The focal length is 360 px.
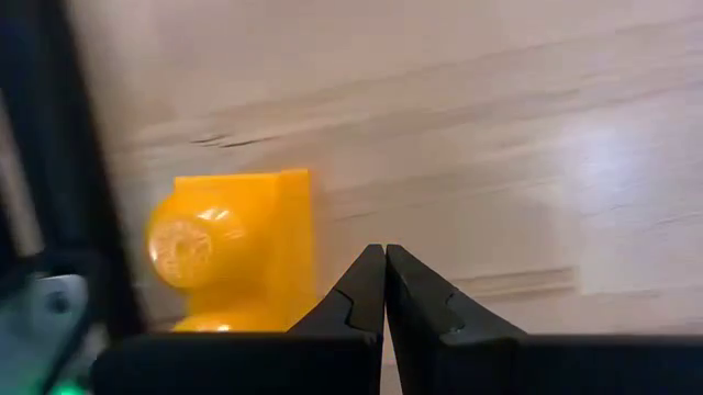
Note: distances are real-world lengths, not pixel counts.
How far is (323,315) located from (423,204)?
7.7 cm

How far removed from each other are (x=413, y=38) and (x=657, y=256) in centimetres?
11.3

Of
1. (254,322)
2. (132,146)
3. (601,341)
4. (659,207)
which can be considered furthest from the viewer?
(132,146)

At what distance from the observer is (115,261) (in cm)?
14.4

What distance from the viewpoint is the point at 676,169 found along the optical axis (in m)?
0.12

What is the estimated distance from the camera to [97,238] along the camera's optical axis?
0.14 m

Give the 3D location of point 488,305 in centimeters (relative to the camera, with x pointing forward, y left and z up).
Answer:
(13.3, -5.0, -3.9)

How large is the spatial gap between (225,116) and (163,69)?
32mm

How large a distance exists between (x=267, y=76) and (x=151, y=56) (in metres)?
0.05

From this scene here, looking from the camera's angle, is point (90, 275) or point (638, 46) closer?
point (638, 46)

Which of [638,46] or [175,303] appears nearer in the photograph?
[638,46]

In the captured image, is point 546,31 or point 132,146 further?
point 132,146

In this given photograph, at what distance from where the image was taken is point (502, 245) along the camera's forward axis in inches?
5.08

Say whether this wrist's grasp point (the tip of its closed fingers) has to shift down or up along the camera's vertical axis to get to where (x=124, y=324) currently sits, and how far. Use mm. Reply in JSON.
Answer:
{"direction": "down", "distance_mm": 32}

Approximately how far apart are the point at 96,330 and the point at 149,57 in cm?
10.9

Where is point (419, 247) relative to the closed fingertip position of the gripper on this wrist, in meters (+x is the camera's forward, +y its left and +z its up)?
(0.024, -0.014, 0.001)

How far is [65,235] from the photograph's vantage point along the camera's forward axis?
0.14 m

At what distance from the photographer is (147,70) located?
0.14 meters

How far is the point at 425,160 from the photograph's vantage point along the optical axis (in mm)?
129

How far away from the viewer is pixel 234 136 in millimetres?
139

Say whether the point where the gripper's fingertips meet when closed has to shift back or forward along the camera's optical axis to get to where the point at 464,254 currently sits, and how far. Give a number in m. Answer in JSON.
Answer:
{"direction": "forward", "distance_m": 0.022}

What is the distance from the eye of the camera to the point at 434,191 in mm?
130

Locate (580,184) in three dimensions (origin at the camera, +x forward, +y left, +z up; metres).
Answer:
(0.122, -0.078, 0.005)

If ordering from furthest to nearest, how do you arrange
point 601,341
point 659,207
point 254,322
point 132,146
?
1. point 132,146
2. point 659,207
3. point 254,322
4. point 601,341

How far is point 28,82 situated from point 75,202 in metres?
0.05

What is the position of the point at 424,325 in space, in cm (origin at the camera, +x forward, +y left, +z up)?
(6.6, -1.3, -2.3)

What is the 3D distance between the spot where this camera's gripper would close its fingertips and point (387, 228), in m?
0.03
